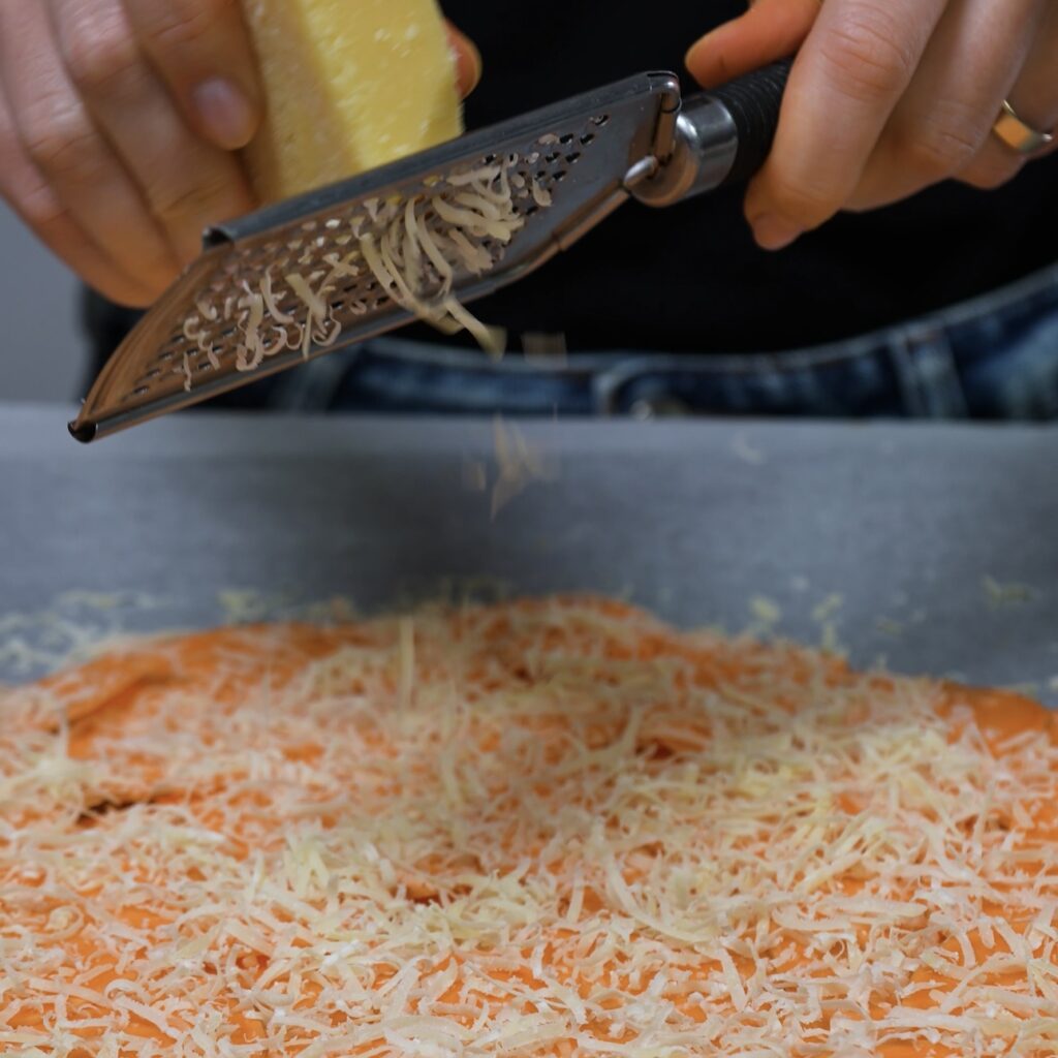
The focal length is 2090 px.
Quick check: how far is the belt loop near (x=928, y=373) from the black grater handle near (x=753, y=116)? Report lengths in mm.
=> 231 millimetres.
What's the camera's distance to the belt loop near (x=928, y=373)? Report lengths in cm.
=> 64.1 centimetres.
